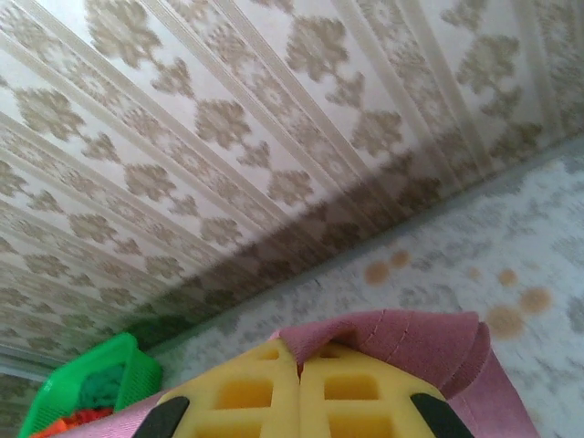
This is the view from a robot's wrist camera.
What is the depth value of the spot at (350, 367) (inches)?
Maybe 2.9in.
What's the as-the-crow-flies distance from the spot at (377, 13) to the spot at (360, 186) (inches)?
approx 9.0in
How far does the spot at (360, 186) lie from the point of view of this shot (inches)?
It's roughly 20.3in from the lens.
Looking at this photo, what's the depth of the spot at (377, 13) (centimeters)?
Looks like 35.2cm.
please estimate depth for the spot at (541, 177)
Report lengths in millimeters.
453mm, roughly.
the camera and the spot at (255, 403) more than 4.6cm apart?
yes
